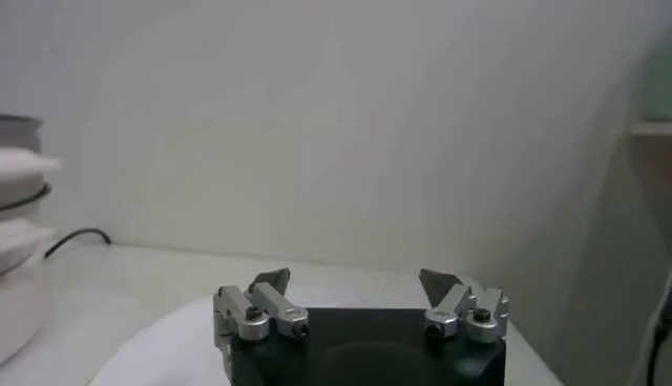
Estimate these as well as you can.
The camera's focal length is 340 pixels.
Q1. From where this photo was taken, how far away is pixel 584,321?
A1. 23.7 inches.

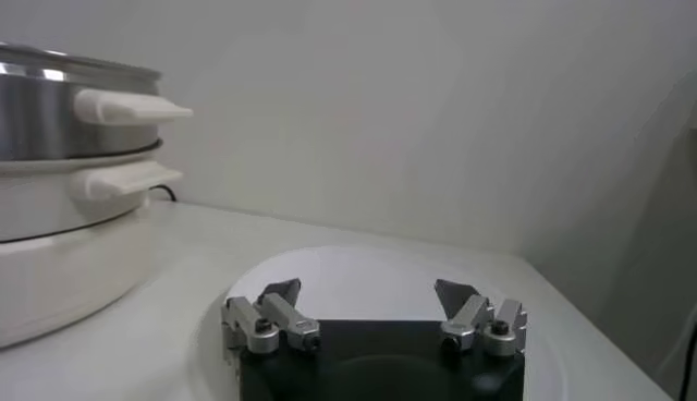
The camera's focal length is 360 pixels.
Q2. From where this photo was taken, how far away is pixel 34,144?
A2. 9.5 inches.

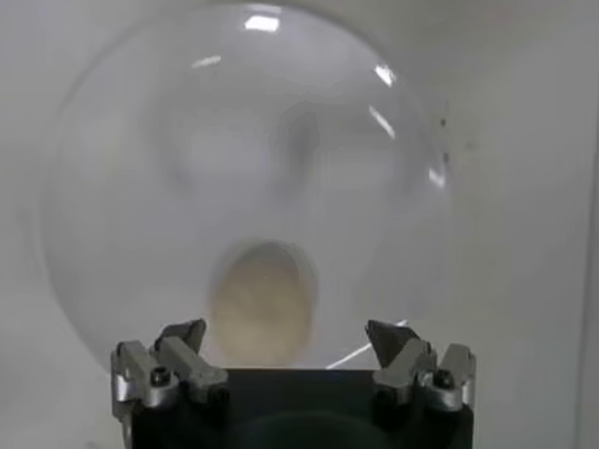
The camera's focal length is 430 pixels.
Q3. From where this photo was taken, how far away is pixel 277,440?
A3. 5.0 inches.

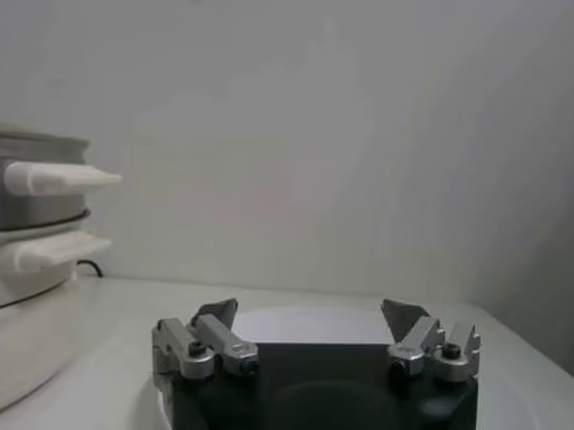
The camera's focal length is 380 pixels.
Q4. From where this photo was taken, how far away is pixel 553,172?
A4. 23.8 inches.

